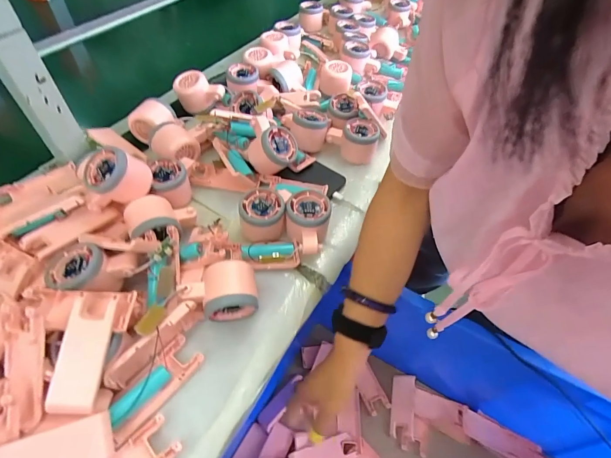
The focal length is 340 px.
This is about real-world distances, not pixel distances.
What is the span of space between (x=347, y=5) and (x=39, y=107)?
71.1 centimetres

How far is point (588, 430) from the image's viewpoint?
46.4 centimetres

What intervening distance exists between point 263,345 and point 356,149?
1.146 feet

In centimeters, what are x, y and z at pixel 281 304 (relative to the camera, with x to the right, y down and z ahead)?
(-2.9, 9.1, 41.3)

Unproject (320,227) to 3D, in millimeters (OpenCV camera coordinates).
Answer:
(19, -2, 430)

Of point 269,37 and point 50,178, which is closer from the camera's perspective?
point 50,178

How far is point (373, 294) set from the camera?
0.383 meters

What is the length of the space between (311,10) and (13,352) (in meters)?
0.855

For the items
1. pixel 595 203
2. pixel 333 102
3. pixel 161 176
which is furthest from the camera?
pixel 333 102

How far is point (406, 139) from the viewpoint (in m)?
0.304

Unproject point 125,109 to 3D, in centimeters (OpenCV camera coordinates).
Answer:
(-69.6, -46.3, 131.9)

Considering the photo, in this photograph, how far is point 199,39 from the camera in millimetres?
1242

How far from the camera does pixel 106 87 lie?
1.157 m

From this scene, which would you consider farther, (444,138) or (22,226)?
(22,226)

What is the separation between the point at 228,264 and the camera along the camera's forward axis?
0.375 m

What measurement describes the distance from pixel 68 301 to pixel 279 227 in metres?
0.242

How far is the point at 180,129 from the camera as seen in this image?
0.514 meters

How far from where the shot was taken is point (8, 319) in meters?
0.296

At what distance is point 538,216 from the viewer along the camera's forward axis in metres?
0.229

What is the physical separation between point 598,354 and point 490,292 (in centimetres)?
8.0

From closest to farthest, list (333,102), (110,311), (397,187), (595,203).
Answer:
(595,203) < (110,311) < (397,187) < (333,102)

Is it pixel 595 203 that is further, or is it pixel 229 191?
pixel 229 191

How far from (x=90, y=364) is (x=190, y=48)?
1239 mm
